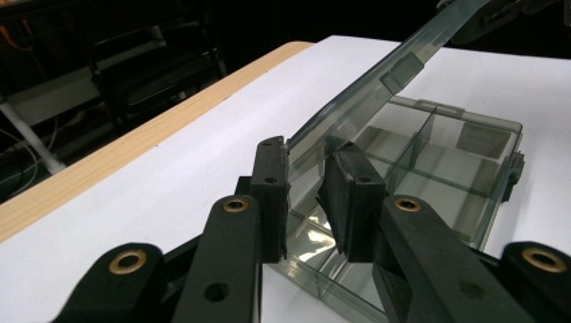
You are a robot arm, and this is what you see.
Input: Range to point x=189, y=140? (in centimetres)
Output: 34.0
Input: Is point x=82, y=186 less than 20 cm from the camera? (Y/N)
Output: N
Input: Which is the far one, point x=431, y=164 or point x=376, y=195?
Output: point x=431, y=164
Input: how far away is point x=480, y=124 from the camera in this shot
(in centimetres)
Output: 24.7
